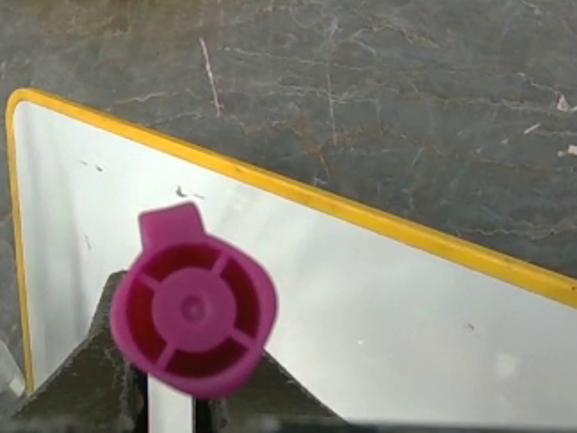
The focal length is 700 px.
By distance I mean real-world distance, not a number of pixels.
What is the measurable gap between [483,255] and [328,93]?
239 millimetres

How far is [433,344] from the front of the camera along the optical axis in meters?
0.220

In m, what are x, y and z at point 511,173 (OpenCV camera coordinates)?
(0.106, -0.021, 0.353)

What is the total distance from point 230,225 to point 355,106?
17.8 cm

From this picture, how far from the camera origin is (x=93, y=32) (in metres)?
0.543

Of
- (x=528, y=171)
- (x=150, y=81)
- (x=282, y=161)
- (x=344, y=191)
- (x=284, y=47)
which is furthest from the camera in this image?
(x=150, y=81)

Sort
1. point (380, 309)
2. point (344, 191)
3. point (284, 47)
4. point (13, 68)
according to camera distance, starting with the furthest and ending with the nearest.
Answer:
point (13, 68)
point (284, 47)
point (344, 191)
point (380, 309)

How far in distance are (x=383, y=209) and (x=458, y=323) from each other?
6.69 inches

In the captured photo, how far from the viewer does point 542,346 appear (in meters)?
0.197

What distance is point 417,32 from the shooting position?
40.4cm

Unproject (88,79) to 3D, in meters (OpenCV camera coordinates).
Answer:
(-0.156, -0.107, 0.527)

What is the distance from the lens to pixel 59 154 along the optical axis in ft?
1.017

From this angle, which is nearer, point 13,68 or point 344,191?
point 344,191

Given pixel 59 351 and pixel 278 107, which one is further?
pixel 278 107

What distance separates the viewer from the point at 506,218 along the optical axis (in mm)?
347

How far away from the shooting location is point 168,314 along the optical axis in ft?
0.255

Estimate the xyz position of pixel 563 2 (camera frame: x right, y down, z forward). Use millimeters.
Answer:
(137, -108, 370)

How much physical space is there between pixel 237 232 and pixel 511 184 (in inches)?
6.35

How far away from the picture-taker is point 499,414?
217 mm

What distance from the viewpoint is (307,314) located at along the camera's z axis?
245mm

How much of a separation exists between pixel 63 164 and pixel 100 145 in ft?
0.112

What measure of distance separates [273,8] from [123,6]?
14.4 cm

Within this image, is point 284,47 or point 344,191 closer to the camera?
point 344,191
